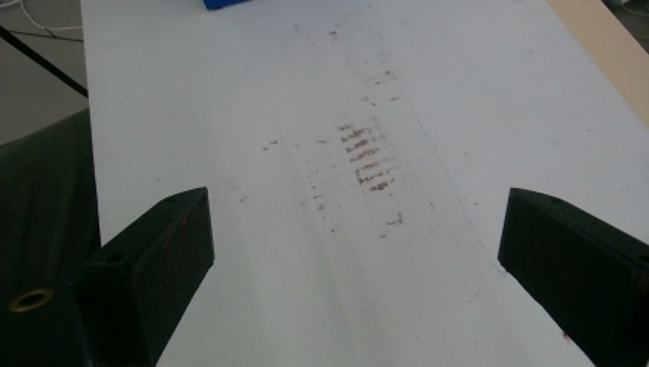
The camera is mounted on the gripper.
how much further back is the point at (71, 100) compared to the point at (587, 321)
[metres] About 1.049 m
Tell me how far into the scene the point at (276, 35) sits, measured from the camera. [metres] About 0.358 m
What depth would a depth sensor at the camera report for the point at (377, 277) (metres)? About 0.267 m
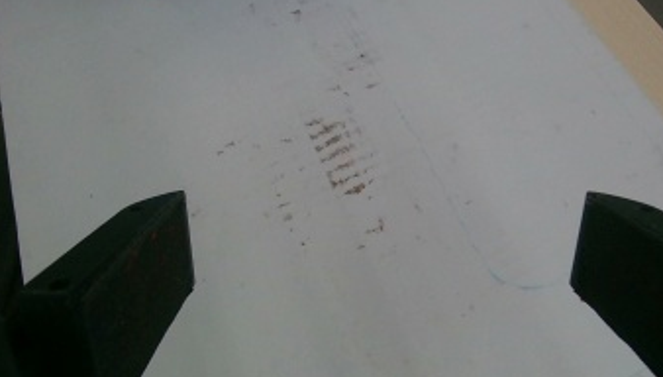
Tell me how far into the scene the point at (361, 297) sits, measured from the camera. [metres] About 0.294 m
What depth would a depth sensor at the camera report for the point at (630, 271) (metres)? About 0.079 m
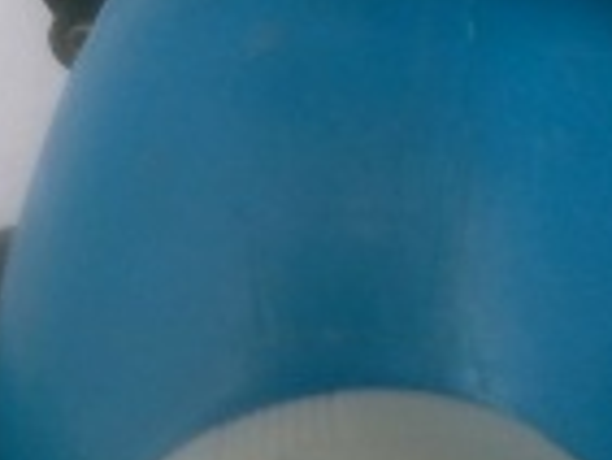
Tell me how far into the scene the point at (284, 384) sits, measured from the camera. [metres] About 0.065 m
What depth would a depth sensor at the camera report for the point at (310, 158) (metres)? About 0.069 m
